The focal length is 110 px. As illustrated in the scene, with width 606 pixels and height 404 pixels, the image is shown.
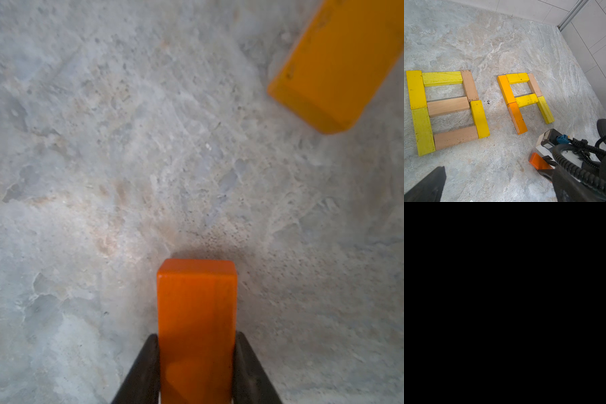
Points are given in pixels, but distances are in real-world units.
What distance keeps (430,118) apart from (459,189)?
5.92 inches

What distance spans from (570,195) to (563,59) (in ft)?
2.066

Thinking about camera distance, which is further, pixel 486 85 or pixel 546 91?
pixel 546 91

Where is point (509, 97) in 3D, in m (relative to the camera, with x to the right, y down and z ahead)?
(0.012, -0.008, 0.337)

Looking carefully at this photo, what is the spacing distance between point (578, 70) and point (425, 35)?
0.678 m

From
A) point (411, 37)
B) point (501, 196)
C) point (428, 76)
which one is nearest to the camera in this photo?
point (501, 196)

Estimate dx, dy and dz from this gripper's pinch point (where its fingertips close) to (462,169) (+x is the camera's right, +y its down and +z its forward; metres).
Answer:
(-0.084, 0.079, 0.133)

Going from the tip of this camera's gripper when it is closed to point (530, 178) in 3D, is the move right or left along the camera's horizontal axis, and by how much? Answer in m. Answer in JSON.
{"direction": "right", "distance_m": 0.069}

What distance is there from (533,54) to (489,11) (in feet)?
0.828

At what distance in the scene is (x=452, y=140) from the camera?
22.7 centimetres

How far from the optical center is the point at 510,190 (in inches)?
9.87

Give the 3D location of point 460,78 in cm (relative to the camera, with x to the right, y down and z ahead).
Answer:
(-11.8, -5.4, 29.3)

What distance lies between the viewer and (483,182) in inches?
9.17

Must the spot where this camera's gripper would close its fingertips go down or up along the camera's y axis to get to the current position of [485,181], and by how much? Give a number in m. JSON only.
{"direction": "down", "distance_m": 0.108}

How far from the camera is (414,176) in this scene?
18.9 centimetres

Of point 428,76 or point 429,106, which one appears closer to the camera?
point 429,106

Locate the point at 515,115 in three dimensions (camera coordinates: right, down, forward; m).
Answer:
(0.028, 0.039, 0.322)

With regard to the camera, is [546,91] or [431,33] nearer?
[431,33]

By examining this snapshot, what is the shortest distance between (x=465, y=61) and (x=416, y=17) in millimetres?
181

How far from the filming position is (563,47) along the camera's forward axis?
65.1cm

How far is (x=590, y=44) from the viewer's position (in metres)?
0.656

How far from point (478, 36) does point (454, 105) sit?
0.262 meters

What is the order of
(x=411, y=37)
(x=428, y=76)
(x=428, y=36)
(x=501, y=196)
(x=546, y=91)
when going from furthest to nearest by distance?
(x=546, y=91), (x=428, y=36), (x=411, y=37), (x=428, y=76), (x=501, y=196)

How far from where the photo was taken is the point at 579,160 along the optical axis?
0.219 metres

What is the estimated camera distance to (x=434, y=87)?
269mm

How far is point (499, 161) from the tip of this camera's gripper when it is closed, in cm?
19.0

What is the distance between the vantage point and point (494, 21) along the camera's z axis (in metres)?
0.472
